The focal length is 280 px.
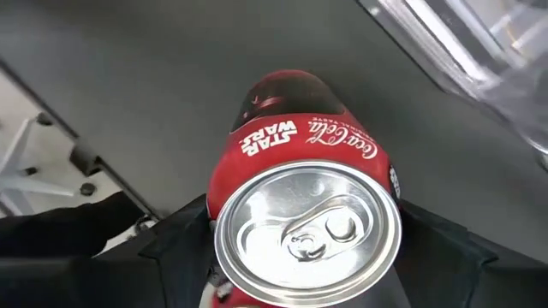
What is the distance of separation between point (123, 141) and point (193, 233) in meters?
0.241

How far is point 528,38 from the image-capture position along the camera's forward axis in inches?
7.06

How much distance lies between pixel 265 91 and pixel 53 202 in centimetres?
189.1

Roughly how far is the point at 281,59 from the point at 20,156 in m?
1.734

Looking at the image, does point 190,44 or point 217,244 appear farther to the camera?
point 190,44

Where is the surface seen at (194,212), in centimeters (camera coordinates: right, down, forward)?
(-2.4, 1.7, 8.5)

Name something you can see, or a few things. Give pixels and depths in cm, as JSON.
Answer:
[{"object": "red can", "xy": [304, 214], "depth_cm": 8.8}]

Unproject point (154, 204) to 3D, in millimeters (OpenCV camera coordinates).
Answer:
(-127, 51, 294)

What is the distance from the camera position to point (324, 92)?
0.414 feet

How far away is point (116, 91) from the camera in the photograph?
26.3cm

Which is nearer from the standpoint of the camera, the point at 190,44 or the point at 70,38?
the point at 190,44

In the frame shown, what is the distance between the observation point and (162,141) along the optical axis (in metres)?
0.268

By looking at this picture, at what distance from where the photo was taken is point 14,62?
0.279 m

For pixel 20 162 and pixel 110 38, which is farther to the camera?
pixel 20 162

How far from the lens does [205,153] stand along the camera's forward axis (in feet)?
0.857

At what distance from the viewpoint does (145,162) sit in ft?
0.918

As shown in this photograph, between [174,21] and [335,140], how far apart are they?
20.5 centimetres

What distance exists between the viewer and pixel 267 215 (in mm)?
89
